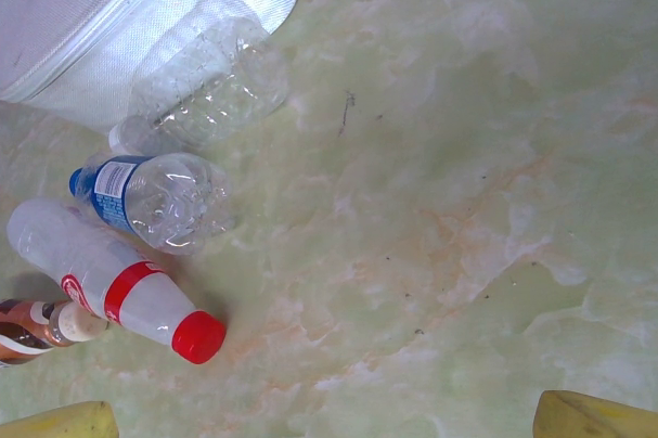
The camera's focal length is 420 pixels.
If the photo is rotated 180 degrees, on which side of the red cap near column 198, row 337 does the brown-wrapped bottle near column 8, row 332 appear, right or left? Right.
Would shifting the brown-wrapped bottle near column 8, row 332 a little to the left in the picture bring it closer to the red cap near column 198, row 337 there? No.
